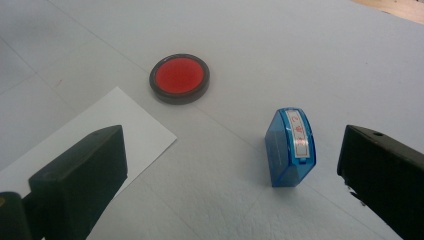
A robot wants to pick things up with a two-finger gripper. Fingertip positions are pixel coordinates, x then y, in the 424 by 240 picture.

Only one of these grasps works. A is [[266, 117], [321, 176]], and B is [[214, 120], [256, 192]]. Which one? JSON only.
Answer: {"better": "A", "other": "misses"}

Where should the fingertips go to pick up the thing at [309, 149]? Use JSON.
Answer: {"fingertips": [[264, 115], [316, 186]]}

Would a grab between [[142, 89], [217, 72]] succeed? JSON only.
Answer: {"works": true}

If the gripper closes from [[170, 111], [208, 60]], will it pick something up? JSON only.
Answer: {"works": true}

